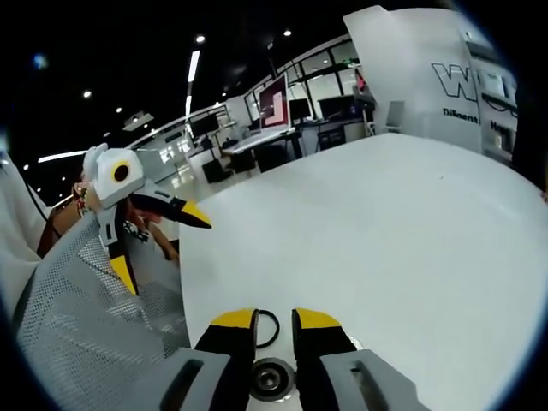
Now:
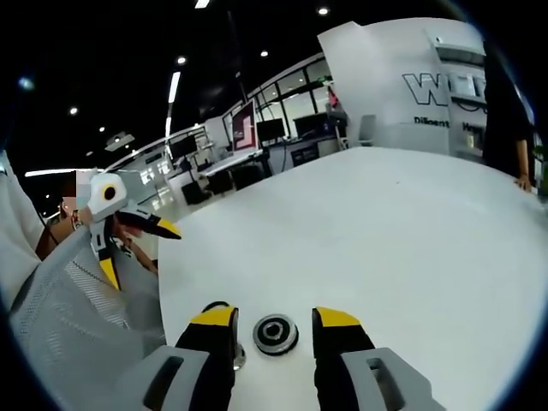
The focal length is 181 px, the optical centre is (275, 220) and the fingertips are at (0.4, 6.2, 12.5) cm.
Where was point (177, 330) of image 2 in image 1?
[199, 329]
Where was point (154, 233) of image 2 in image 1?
[177, 220]
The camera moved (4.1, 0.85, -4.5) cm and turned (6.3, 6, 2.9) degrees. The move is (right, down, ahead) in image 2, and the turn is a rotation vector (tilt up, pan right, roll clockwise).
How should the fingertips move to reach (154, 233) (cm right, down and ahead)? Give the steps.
In image 1: (177, 220)
Lens distortion: too large to triangulate
Estimated depth ≈ 26.3 cm
Right of the camera ≈ -21.0 cm
Down from the camera ≈ 2.2 cm
From the fingertips = (right, down, depth) - fingertips = (-21.0, 2.2, 26.3) - (0.4, 6.2, 12.5) = (-21.4, -4.0, 13.8) cm
Would the fingertips close on that exact spot? no
